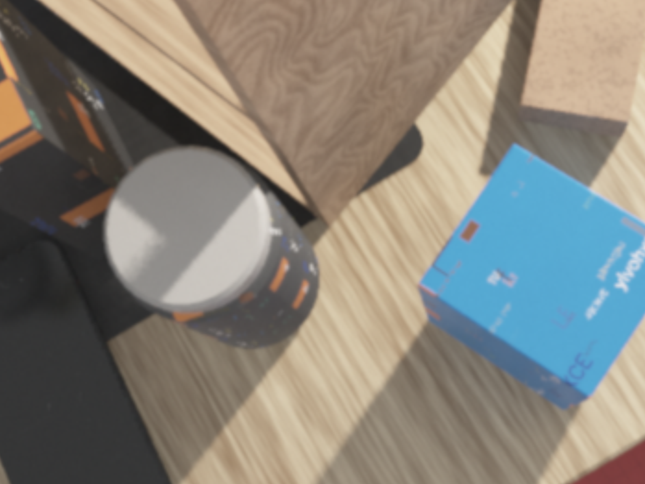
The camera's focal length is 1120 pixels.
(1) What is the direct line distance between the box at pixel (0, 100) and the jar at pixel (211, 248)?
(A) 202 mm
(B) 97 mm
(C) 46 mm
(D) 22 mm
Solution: (B)
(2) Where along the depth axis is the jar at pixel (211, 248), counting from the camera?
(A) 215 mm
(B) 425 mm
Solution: (B)
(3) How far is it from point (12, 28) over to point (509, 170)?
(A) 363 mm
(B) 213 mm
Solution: (B)
